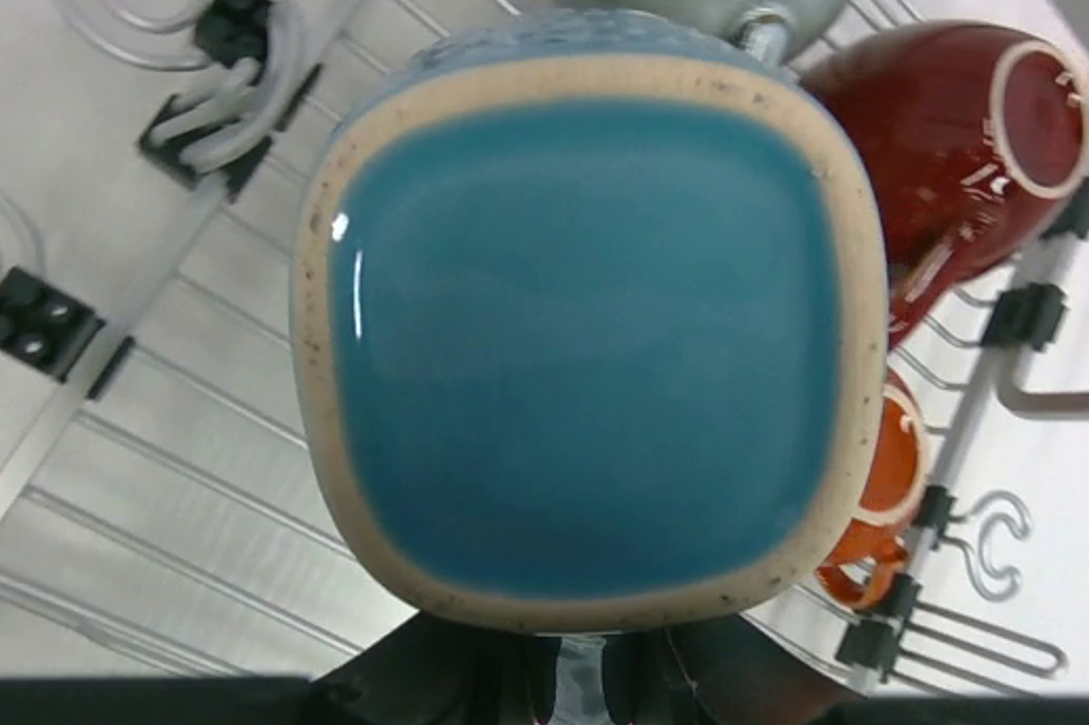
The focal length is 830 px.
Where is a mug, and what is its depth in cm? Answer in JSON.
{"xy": [967, 116], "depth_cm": 28.2}
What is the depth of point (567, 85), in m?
0.072
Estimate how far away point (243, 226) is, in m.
0.285
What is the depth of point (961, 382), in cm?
45.0
